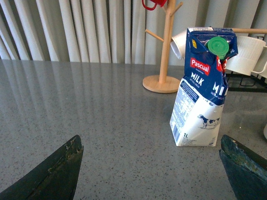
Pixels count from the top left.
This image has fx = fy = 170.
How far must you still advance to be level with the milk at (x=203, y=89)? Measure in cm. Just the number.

14.6

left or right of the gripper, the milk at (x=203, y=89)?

right

